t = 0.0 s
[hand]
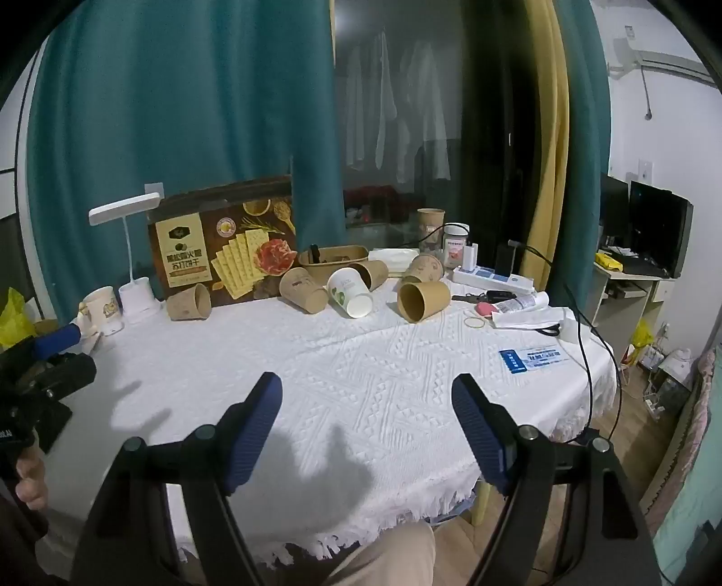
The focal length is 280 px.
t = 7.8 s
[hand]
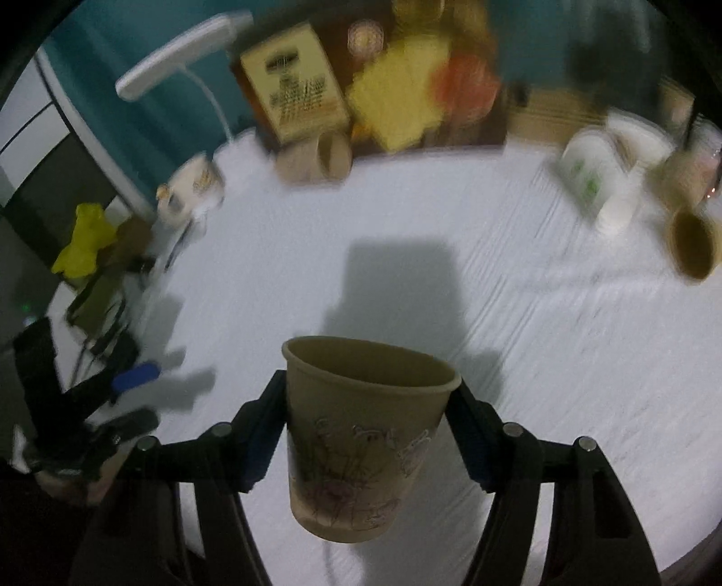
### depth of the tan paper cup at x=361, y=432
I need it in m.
0.079 m

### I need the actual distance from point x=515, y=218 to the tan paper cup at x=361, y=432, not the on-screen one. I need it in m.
0.242 m

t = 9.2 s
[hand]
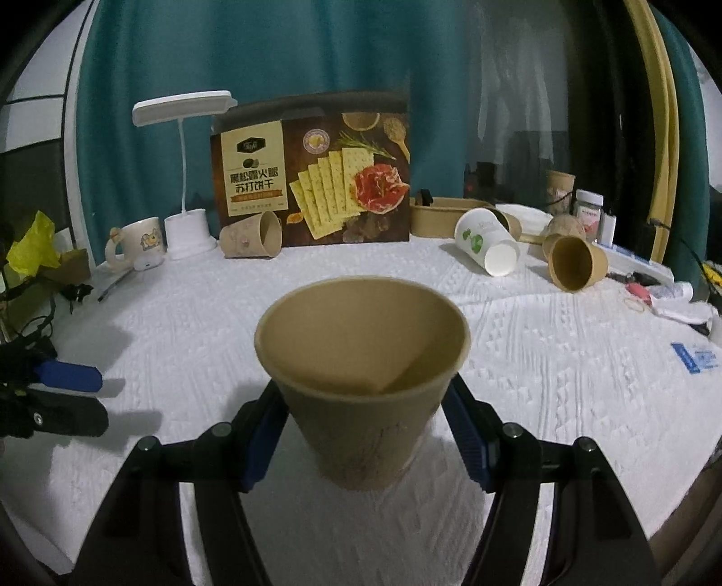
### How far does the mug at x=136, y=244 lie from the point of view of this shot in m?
0.403 m

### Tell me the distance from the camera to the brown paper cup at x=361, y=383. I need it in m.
0.143 m

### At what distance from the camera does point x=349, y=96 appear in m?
0.344 m

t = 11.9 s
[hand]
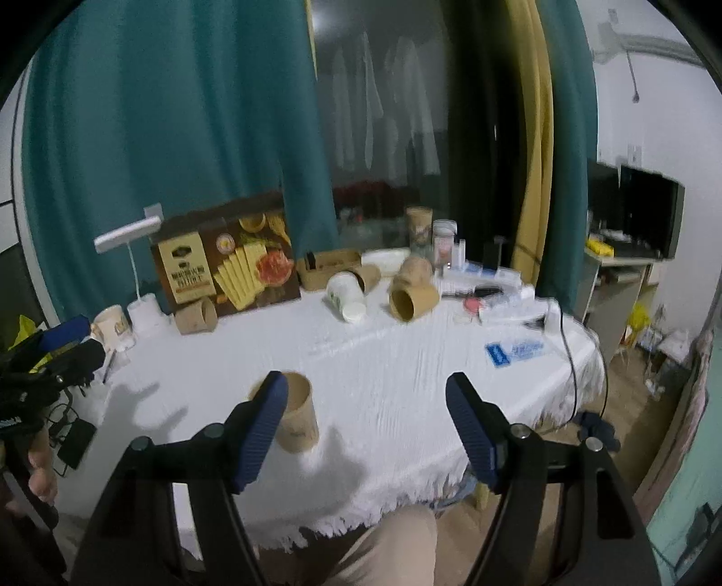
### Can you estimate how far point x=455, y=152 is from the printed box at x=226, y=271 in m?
1.181 m

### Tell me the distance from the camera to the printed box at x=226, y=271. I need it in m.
0.573 m

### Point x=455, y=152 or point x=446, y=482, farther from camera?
point x=455, y=152

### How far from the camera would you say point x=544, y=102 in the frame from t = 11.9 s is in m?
0.638 m

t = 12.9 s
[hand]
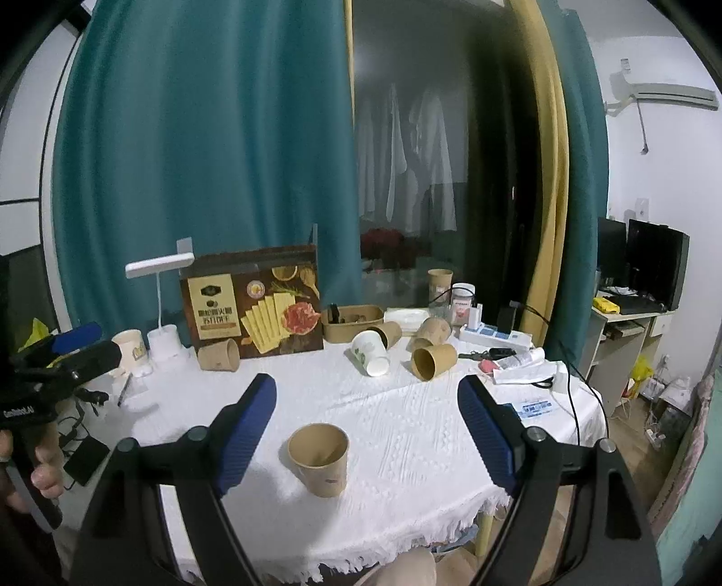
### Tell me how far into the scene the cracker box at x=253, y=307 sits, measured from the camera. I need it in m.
0.607 m

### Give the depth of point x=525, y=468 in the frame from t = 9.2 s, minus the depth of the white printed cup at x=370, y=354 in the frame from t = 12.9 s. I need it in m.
-0.510 m

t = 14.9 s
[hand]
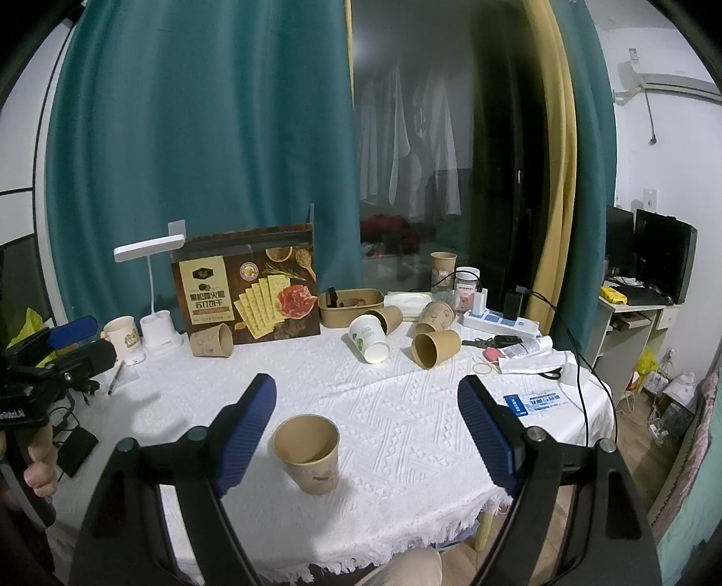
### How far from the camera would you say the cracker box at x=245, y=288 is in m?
0.573 m

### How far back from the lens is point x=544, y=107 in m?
0.744 m

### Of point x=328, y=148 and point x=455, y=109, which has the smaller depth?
point x=328, y=148

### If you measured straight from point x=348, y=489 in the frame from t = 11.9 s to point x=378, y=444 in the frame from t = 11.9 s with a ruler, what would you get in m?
0.071 m

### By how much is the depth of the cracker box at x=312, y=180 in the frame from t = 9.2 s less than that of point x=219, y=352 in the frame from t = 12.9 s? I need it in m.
0.148 m

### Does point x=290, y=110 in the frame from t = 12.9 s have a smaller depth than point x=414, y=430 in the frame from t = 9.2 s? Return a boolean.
false

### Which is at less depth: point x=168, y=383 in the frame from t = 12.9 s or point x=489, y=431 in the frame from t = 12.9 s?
point x=489, y=431 in the frame from t = 12.9 s

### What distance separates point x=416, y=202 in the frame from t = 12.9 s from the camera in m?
1.469 m

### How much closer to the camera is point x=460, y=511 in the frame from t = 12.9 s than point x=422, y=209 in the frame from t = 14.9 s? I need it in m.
1.176 m

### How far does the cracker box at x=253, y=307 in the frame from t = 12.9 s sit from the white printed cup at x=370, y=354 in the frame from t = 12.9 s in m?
0.290 m

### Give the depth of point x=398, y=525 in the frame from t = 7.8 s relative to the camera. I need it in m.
0.130 m

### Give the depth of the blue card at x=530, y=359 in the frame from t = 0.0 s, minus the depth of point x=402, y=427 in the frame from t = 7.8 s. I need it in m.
0.298 m

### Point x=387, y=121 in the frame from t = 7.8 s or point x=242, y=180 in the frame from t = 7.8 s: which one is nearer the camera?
point x=387, y=121 in the frame from t = 7.8 s

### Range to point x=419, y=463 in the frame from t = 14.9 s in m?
0.321 m

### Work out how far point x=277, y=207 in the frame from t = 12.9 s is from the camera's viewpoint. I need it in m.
0.688 m

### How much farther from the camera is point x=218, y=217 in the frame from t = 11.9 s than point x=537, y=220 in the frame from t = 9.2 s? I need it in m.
0.093 m

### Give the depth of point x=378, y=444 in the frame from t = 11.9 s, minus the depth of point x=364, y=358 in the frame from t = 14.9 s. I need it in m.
-0.222 m

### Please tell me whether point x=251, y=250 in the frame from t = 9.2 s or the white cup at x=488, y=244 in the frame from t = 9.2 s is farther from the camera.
point x=251, y=250 in the frame from t = 9.2 s

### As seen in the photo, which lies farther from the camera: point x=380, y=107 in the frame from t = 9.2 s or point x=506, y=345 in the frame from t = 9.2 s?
point x=380, y=107 in the frame from t = 9.2 s

